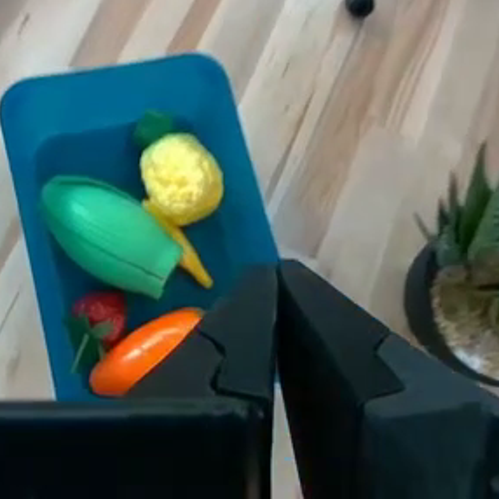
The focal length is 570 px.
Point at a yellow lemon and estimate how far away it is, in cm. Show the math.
Pixel: (180, 180)
Edge pixels: (157, 140), (205, 217)
Apparent size = √((205 - 157)² + (217 - 140)²) = 91 px
True size ≈ 5.3 cm
Depth = focal length · true size / apparent size = 570 · 5.3 / 91 = 33.2 cm
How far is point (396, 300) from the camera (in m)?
0.386
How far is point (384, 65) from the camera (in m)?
0.434
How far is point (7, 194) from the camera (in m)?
0.346
